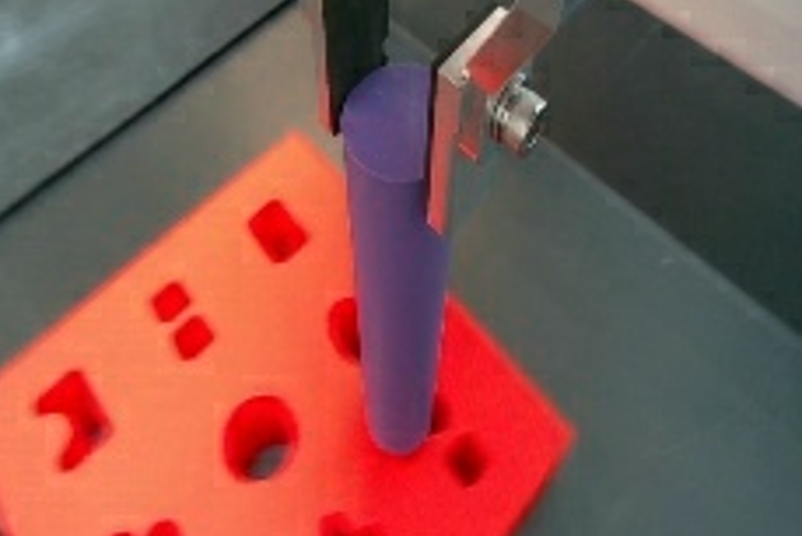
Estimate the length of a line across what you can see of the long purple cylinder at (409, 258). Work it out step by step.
Physical span ≈ 2.8 cm
Edge pixels: (353, 263), (447, 255)
Span in pixels = √((447 - 353)² + (263 - 255)²) = 94 px
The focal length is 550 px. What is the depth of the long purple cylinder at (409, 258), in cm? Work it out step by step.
Depth = focal length × physical span / span in pixels = 550 × 2.8 / 94 = 16.4 cm
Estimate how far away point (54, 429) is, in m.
0.283
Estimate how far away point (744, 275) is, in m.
0.358
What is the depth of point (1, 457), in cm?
27.7
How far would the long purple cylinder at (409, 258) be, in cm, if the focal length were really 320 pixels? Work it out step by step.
Depth = focal length × physical span / span in pixels = 320 × 2.8 / 94 = 9.5 cm
